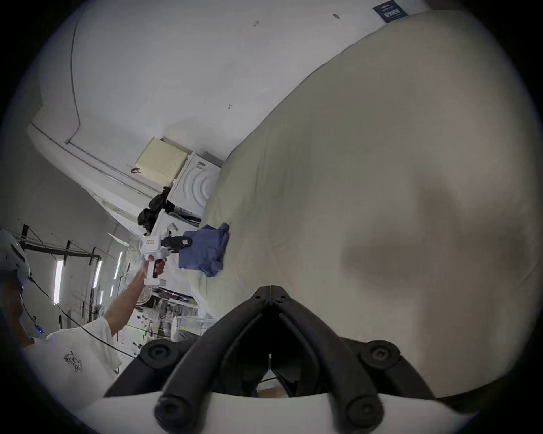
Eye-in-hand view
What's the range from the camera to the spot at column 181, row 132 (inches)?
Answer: 50.4 inches
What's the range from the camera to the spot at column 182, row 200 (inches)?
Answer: 47.4 inches
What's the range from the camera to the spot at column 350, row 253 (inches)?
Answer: 6.8 inches
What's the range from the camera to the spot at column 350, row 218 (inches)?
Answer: 7.5 inches
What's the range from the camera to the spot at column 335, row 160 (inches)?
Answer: 9.9 inches
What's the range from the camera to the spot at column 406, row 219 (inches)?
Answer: 5.1 inches
